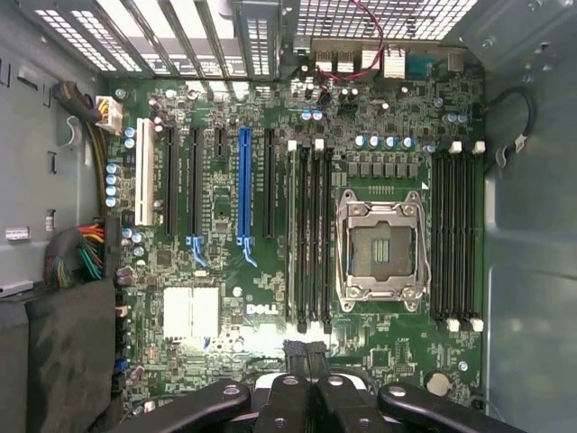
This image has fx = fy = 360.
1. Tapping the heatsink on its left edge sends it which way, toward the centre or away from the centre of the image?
toward the centre
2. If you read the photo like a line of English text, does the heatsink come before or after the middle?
before
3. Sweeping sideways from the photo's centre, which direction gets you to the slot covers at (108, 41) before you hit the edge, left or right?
left
